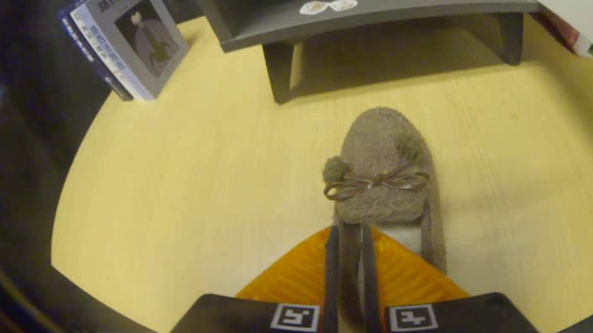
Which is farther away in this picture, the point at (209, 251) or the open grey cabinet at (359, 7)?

The point at (209, 251) sits farther back.

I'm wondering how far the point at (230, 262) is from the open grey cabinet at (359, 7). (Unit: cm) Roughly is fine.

Best guess: 31 centimeters.

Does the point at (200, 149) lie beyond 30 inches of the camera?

no

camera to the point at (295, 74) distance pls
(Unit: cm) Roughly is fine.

Roughly 37 centimeters from the viewpoint.

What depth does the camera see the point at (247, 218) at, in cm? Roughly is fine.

Approximately 28 centimeters.

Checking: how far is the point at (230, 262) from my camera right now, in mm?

Somewhere near 259 millimeters.

